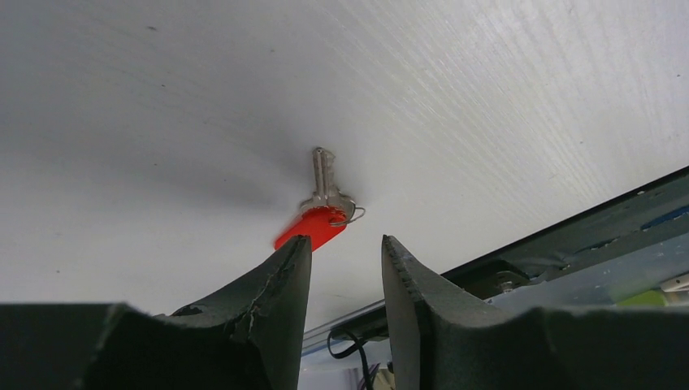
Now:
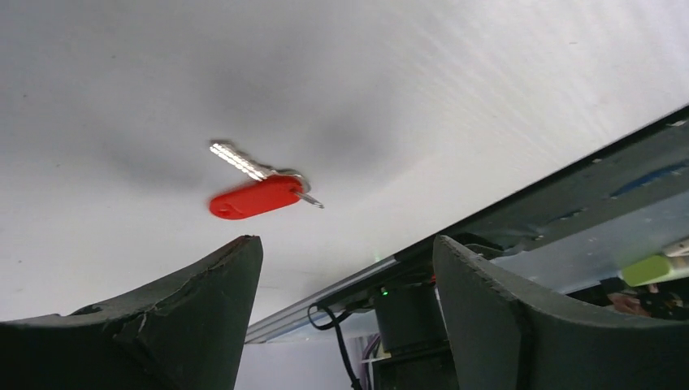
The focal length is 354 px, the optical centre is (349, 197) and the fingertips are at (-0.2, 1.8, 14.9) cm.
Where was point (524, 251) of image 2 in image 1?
[545, 281]
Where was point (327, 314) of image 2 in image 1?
[348, 340]
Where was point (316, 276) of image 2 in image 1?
[347, 300]
